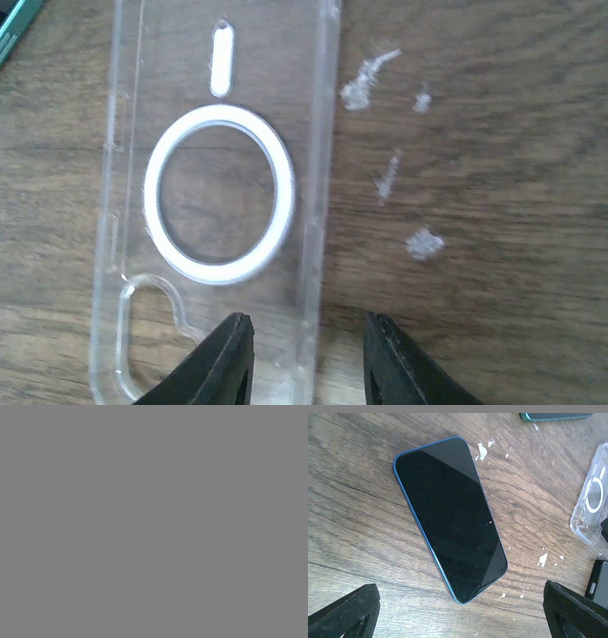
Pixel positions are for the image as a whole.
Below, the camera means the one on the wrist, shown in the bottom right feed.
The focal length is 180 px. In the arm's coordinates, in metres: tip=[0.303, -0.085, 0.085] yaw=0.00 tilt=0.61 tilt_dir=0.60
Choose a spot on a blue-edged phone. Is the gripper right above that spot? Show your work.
Blue-edged phone: at (448, 516)
Spot straight below the gripper: (417, 558)
Gap right in the image ≈ 0.027 m
Gap up in the image ≈ 0.037 m
Image right, in the arm's axes = (cos(yaw), sin(yaw)) = (cos(0.00), sin(0.00)) = (1.000, 0.000)
Image up, in the arm's axes = (-sin(yaw), cos(yaw)) = (0.000, 1.000)
Move = gap right × image right + gap up × image up = 0.027 × (1.000, 0.000) + 0.037 × (0.000, 1.000) = (0.027, 0.037) m
Target = tip + move = (0.303, -0.085) + (0.027, 0.037) = (0.330, -0.048) m
Distance to move = √(0.027² + 0.037²) = 0.046 m
Lined up (within 0.02 m)? 0.046 ≥ 0.02, so no
